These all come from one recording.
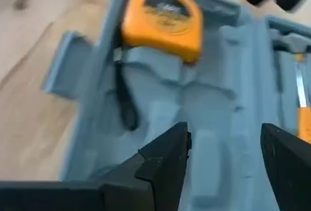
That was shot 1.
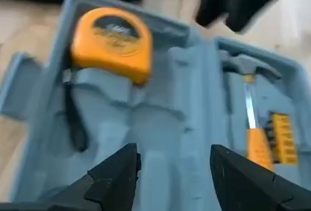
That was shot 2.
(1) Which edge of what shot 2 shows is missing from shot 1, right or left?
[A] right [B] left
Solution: [A] right
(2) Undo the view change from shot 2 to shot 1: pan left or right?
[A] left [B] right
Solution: [B] right
